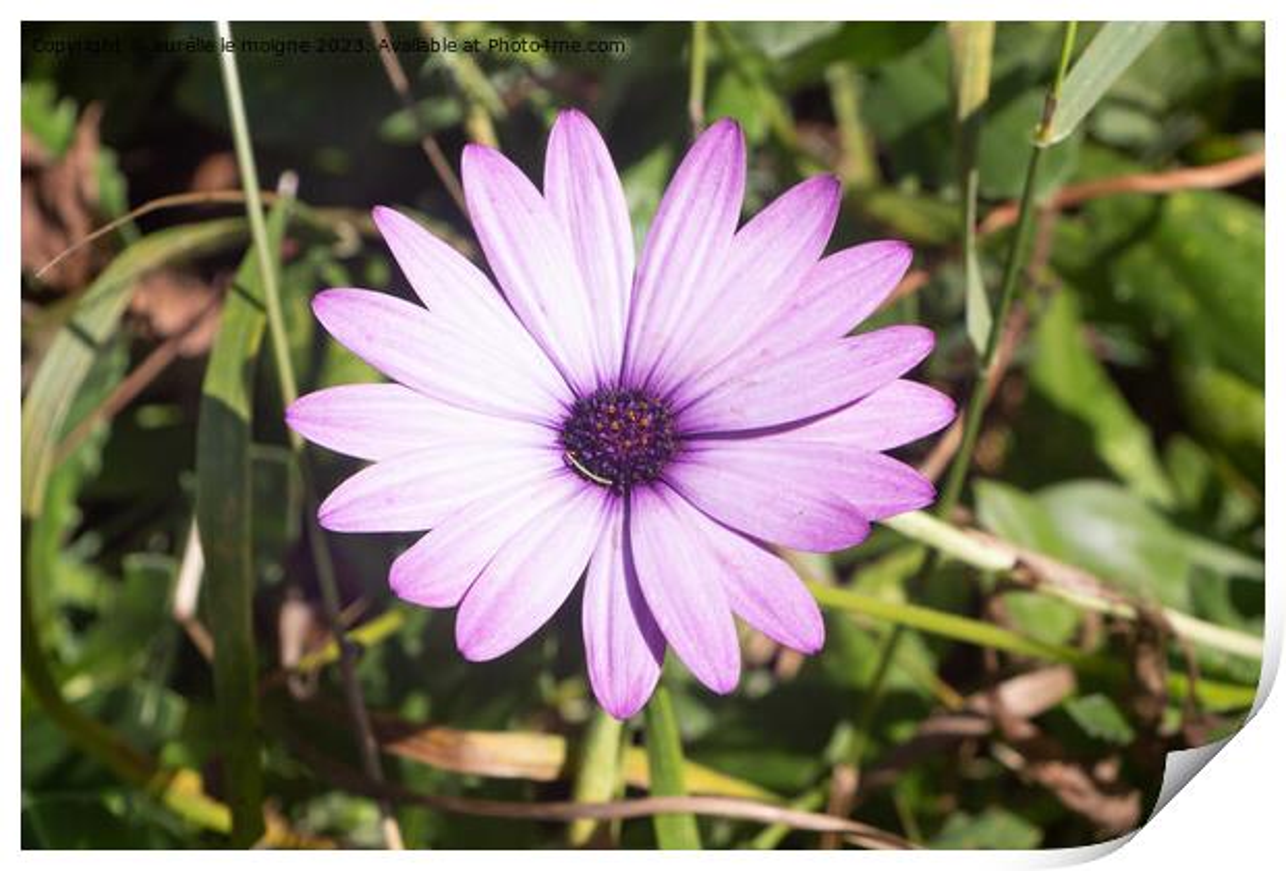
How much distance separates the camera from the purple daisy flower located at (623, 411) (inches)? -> Around 8.1 inches.
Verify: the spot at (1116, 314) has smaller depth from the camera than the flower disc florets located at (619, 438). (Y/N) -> N.
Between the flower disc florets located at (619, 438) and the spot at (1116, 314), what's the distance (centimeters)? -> Around 7.4 centimeters.
